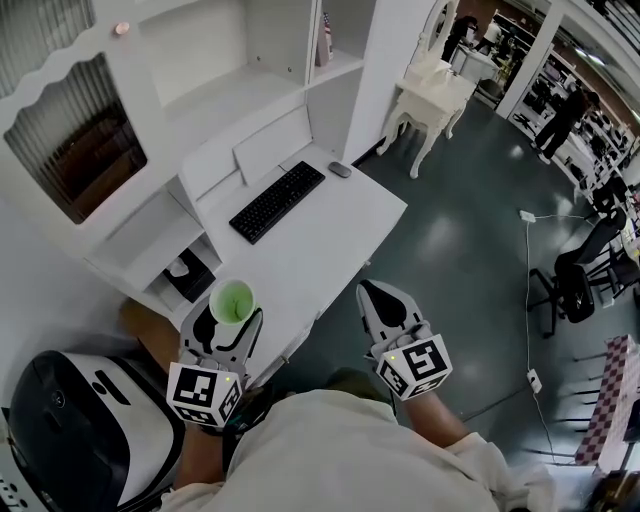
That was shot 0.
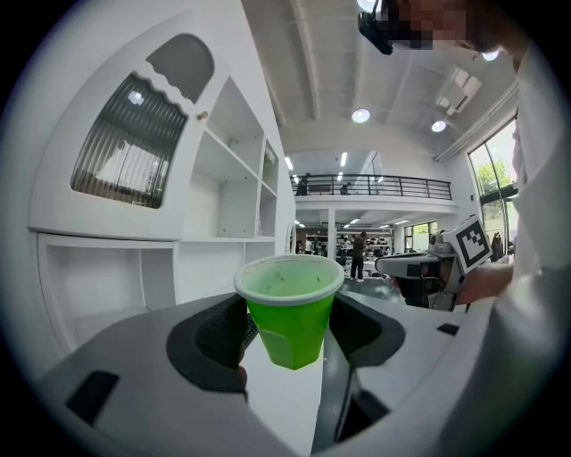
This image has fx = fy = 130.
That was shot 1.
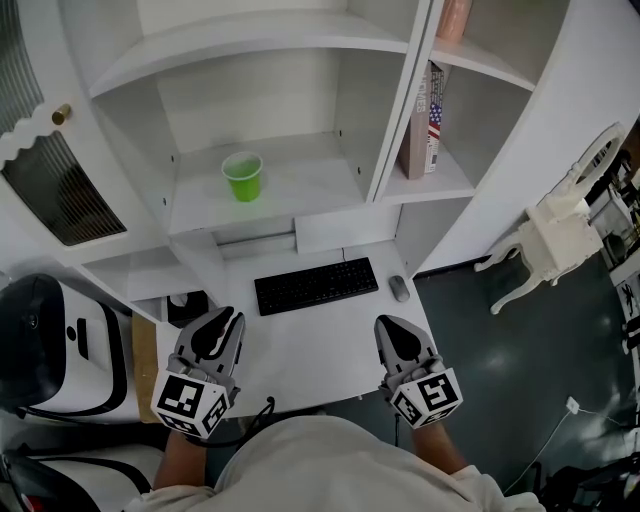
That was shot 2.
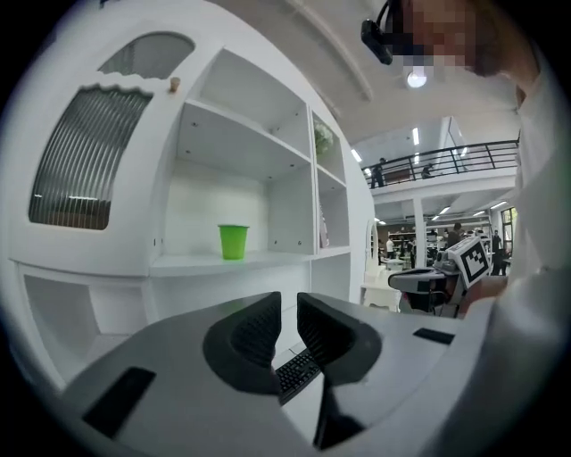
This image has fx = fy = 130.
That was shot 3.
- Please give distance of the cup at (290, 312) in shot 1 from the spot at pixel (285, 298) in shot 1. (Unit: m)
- around 0.013 m
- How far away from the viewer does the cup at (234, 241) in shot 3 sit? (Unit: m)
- around 0.278 m
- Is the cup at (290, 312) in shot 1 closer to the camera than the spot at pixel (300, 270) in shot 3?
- yep
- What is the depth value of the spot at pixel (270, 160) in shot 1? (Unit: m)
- around 0.847 m
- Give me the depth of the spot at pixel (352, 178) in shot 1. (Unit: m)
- around 4.465 m
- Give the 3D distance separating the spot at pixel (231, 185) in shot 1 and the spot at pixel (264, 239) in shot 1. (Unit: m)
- around 0.360 m
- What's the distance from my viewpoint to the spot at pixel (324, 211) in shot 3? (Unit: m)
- around 0.708 m
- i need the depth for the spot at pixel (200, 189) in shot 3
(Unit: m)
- around 0.396 m
